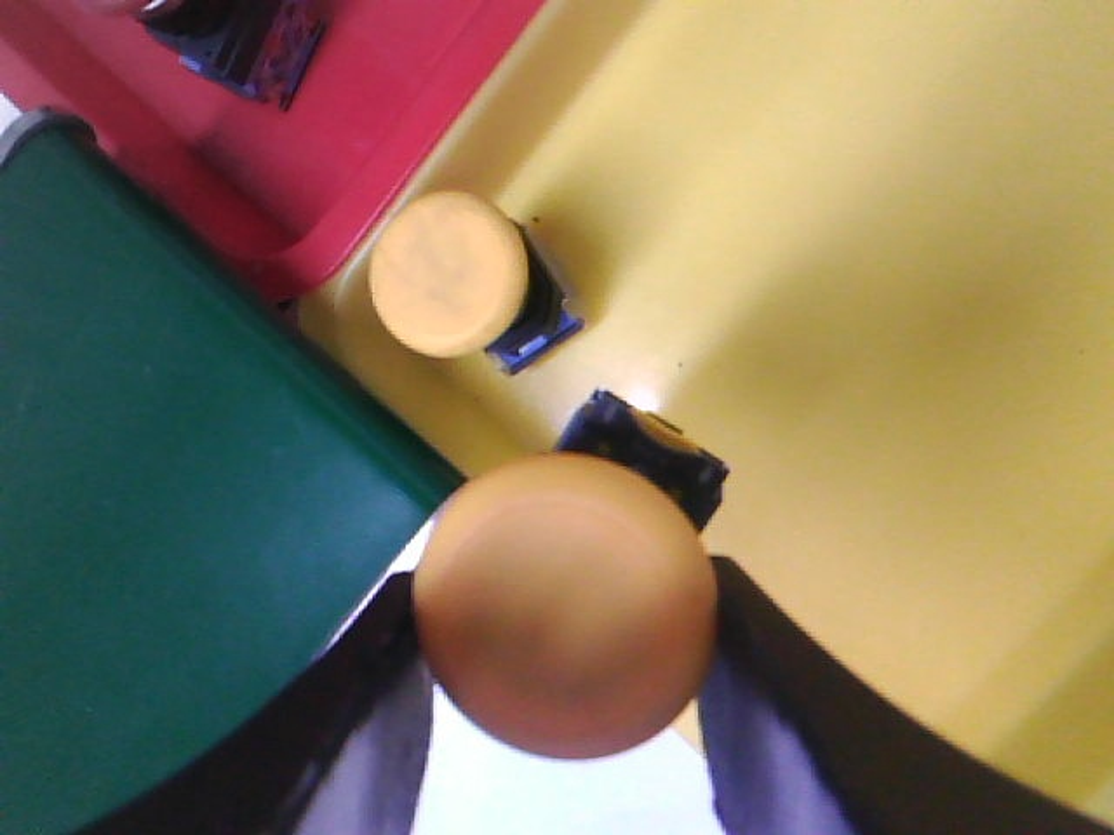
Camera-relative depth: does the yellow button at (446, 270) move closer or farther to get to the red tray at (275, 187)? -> farther
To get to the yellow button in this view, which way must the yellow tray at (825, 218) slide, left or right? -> left
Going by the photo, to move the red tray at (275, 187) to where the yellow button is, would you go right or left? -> right
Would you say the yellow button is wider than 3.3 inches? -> no
